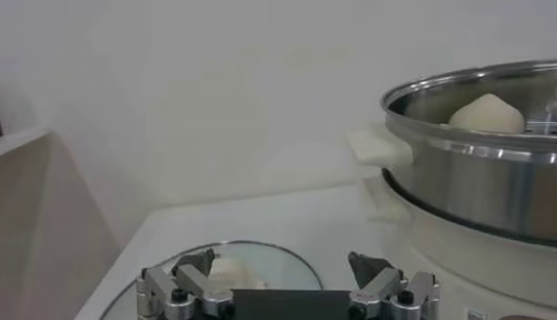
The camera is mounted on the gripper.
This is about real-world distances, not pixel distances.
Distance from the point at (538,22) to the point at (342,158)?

14.8 inches

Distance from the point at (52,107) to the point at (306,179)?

20.0 inches

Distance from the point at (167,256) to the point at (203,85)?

12.0 inches

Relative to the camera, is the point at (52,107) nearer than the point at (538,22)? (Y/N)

N

